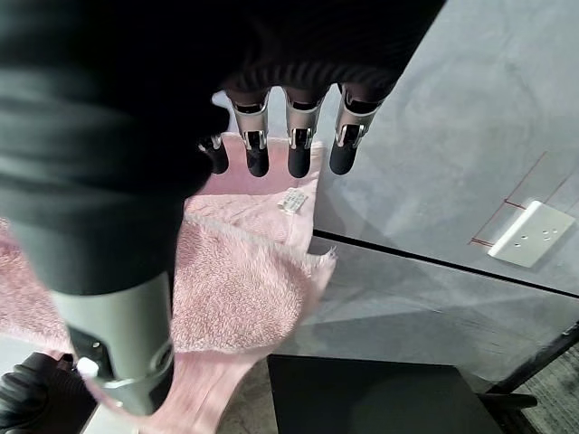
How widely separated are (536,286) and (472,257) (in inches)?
5.89

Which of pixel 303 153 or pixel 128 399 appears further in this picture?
pixel 303 153

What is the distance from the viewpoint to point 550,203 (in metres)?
0.332

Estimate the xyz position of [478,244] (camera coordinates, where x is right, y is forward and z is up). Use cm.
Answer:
(24.9, 35.1, -1.7)

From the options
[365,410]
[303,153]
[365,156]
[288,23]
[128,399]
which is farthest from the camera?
[365,410]

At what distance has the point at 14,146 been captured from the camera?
4.5 cm

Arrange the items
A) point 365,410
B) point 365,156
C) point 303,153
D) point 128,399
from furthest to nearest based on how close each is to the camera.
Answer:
1. point 365,410
2. point 365,156
3. point 303,153
4. point 128,399

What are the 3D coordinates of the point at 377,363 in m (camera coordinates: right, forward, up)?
(0.160, 0.446, -0.209)

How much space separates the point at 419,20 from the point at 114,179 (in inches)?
2.97

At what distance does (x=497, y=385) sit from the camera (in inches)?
23.49

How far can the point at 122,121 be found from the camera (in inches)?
1.81

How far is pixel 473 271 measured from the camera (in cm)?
37.8

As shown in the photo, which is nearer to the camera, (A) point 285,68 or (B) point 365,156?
(A) point 285,68

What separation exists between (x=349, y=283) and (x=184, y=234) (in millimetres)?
225

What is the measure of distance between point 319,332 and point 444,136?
0.283 meters

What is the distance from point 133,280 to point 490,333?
0.584 m

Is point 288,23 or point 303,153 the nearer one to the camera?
point 288,23

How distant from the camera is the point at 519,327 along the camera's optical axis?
47.5cm

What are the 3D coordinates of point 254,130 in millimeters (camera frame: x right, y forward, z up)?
(-11, 153, 54)

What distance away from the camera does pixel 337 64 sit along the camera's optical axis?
0.070 meters

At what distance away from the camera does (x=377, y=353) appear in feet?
1.482

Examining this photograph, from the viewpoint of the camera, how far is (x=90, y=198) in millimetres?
50

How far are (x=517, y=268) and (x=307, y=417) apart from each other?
1.114 feet
